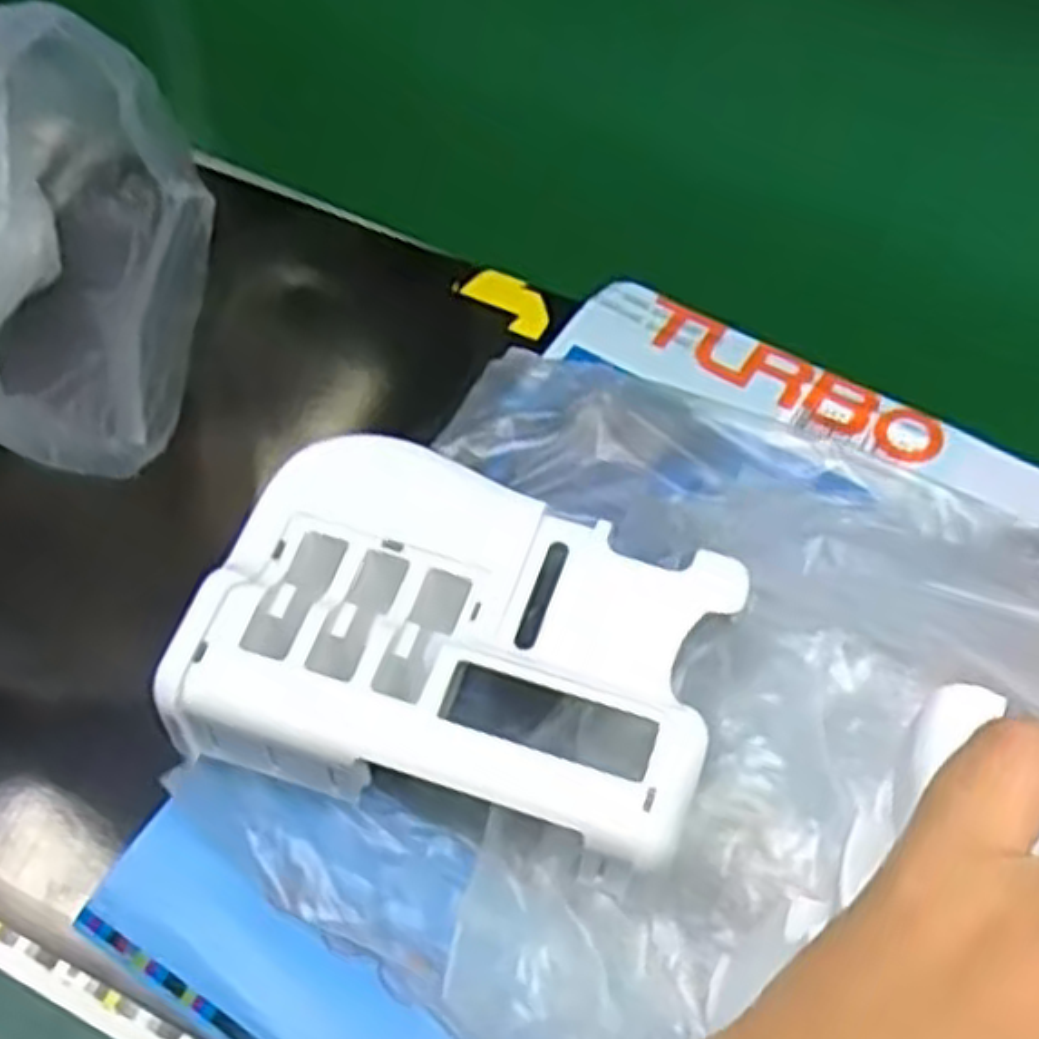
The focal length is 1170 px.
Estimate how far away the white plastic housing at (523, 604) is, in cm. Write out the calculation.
Opposite edges: (187, 608), (709, 745)
Actual size ~ 19.5 cm
Apparent size = sqrt((709 - 187)**2 + (745 - 608)**2) = 540 px
Depth = focal length * actual size / apparent size = 1170 * 19.5 / 540 = 42.2 cm
